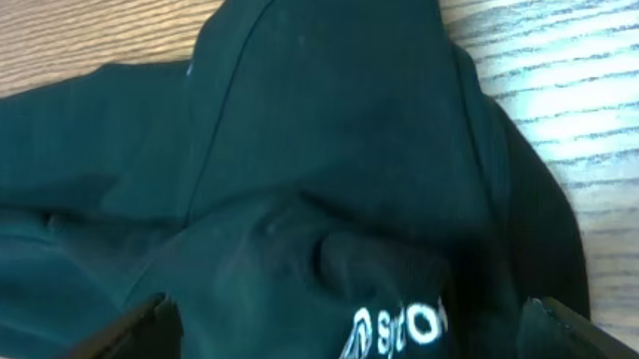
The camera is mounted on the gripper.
how far left or right do the fingers have to go to be in line with the garment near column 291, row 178
[A] 0.026 metres left
[B] 0.026 metres right
Answer:
A
In gripper-forward terms, how far away is the garment from the tips?
[A] 0.467 metres
[B] 0.231 metres
[C] 0.056 metres
[D] 0.114 metres
Answer:
D
